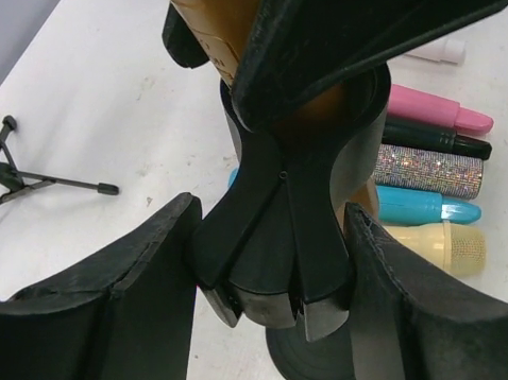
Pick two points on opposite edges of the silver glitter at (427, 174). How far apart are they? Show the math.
Real size: about 3.6 cm
Edge pixels: (425, 190), (432, 152)
Size in pixels = sqrt((432 - 425)^2 + (190 - 152)^2) = 39 px
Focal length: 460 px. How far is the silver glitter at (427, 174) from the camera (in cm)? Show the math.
Distance from the camera = focal length * real size / size in pixels = 460 * 3.6 / 39 = 42.5 cm
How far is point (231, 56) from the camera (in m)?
0.117
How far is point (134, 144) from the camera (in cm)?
53.1
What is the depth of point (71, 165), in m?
0.532
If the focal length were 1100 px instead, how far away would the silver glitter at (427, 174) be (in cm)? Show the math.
Distance from the camera = focal length * real size / size in pixels = 1100 * 3.6 / 39 = 101.5 cm
